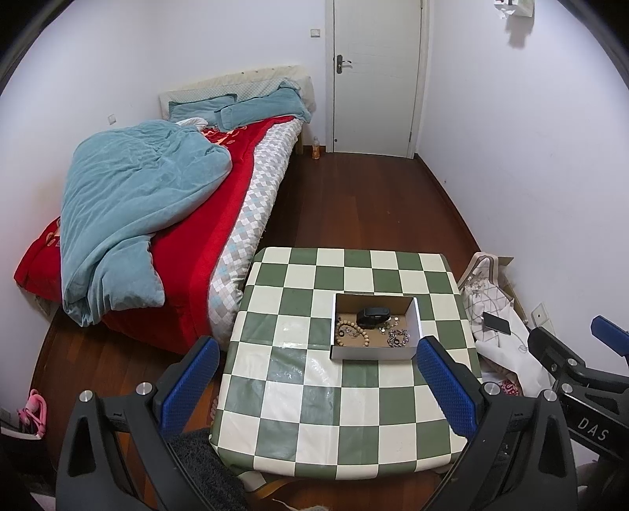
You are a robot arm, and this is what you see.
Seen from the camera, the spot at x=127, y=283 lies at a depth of 463 mm.
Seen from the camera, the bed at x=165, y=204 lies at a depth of 649 mm.
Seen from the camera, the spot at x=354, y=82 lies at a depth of 1711 mm.
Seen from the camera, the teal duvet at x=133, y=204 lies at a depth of 574 mm.
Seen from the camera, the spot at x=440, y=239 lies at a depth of 1394 mm.
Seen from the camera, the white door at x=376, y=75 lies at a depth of 1629 mm.
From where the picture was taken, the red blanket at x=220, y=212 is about 747 mm away.
